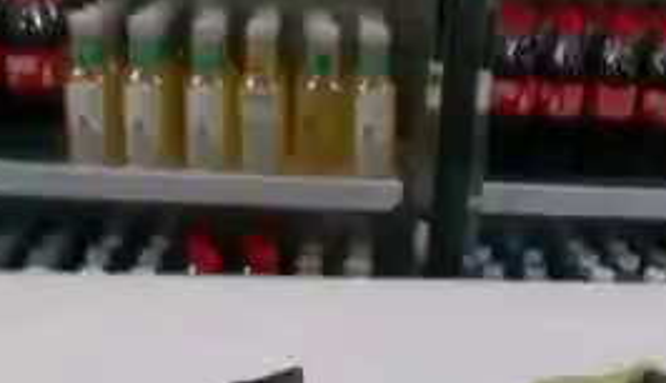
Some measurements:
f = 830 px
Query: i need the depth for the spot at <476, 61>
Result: 96.1cm
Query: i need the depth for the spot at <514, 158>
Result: 111.4cm
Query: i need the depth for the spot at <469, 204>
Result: 101.2cm
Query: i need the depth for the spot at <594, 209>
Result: 110.3cm
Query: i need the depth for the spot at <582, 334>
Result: 52.7cm
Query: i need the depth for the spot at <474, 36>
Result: 95.5cm
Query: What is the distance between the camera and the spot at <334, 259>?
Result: 123.5cm
